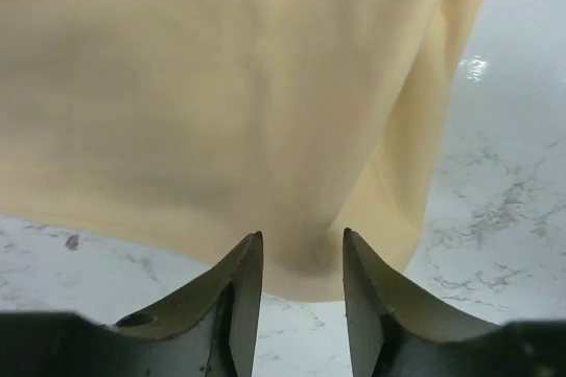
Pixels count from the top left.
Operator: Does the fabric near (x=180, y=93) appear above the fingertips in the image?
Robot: yes
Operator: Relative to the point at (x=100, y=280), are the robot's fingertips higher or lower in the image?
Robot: higher
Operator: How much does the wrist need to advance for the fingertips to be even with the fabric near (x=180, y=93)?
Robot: 2 inches
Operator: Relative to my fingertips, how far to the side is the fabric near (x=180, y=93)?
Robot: left 2 inches
